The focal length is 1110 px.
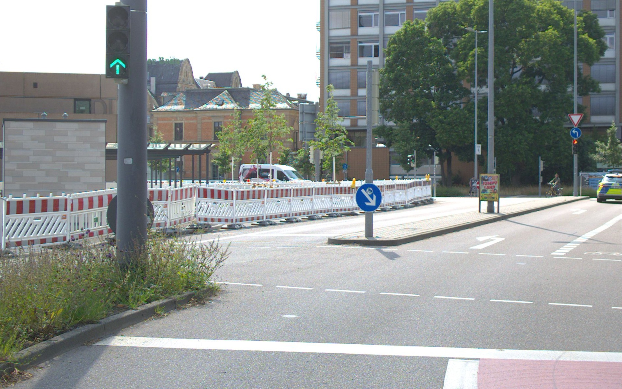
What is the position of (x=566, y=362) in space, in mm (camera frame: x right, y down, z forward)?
(2131, 1415, 9198)

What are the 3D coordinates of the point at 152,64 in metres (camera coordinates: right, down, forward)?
(-1.77, -1.41, 12.49)

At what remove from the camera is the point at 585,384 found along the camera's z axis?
8.25 metres

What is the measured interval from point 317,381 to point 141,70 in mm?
5513

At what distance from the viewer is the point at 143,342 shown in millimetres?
9501

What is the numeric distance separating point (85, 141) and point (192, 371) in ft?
75.2

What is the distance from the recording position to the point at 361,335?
34.0 ft

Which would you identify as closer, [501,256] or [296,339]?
[296,339]

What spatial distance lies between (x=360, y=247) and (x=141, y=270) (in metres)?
9.69

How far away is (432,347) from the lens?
381 inches

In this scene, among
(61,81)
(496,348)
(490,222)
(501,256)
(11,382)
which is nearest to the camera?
(11,382)

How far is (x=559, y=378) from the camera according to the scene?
8391 mm

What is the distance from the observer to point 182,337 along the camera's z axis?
9978mm

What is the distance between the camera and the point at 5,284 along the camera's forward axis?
8.69m

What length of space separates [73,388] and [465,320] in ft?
16.9

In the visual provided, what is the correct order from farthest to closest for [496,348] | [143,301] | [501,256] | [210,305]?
[501,256] > [210,305] > [143,301] > [496,348]

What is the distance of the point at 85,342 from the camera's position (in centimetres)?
911

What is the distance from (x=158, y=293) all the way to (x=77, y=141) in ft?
65.6

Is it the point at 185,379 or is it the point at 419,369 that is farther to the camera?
the point at 419,369

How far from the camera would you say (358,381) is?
26.4ft

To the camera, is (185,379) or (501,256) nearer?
(185,379)

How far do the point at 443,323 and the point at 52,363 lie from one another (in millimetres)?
4355

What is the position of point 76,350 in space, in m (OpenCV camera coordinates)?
(-1.86, 1.28, 8.90)
